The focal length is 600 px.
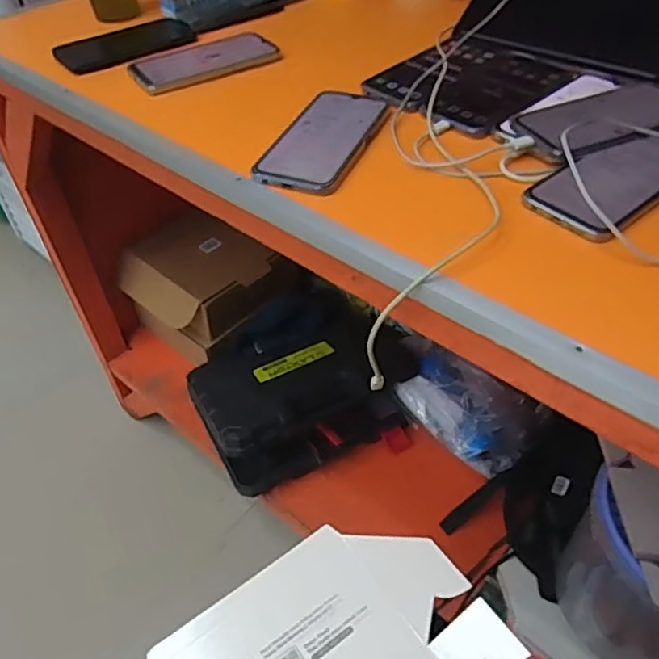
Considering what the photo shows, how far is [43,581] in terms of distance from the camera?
1.22 metres

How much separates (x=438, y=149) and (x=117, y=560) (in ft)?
3.38

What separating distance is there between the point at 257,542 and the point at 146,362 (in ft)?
1.42

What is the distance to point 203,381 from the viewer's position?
109.5cm

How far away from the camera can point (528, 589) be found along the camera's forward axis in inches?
34.20

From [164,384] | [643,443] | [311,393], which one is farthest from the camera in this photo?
[164,384]

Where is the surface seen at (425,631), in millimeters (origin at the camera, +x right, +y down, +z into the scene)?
(72, 228, 454)

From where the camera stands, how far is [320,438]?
106.8 cm

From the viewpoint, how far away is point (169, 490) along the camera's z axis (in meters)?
1.24

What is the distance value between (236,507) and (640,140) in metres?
0.96

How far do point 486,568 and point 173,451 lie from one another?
26.57 inches

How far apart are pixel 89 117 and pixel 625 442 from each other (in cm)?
61.8

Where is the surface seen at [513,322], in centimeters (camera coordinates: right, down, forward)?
(12.6, -0.5, 41.1)

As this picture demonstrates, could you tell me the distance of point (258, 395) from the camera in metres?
1.06

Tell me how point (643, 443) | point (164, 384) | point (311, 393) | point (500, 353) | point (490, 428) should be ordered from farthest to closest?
1. point (164, 384)
2. point (311, 393)
3. point (490, 428)
4. point (500, 353)
5. point (643, 443)

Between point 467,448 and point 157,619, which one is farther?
point 157,619

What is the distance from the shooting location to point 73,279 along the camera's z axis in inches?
43.82

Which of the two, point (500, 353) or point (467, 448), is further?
point (467, 448)

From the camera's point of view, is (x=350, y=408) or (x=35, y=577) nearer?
(x=350, y=408)

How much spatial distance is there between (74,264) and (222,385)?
1.168 feet

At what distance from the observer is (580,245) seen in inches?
18.76

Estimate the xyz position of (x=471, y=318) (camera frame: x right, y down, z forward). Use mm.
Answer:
(101, -8, 427)

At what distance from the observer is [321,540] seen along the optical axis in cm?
50.4
